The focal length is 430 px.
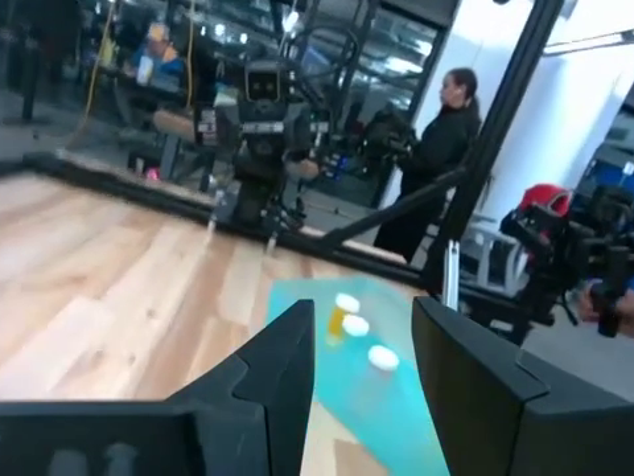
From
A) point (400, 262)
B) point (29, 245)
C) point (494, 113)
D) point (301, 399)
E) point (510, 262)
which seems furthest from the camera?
point (510, 262)

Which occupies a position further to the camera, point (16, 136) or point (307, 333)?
point (16, 136)

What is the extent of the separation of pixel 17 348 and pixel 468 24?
15.409 ft

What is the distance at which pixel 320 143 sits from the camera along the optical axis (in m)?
0.60

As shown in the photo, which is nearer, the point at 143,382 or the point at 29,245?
the point at 143,382

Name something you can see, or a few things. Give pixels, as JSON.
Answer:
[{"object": "person", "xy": [444, 146]}]

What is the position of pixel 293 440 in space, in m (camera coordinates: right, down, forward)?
(-0.004, 0.037, 0.077)

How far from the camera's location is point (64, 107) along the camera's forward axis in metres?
3.70

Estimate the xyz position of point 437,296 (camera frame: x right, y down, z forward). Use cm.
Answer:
(23.0, 11.2, 81.1)

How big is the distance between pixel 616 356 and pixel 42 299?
424.1cm

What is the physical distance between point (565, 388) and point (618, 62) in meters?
4.59

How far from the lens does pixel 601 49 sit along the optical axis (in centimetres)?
359.5

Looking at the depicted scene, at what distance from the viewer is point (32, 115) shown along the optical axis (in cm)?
370.9

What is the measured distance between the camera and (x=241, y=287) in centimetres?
57.4

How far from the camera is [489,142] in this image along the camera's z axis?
739 millimetres

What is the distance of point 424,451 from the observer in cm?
38.4

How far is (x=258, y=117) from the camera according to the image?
572mm

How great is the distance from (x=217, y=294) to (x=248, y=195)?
264 mm
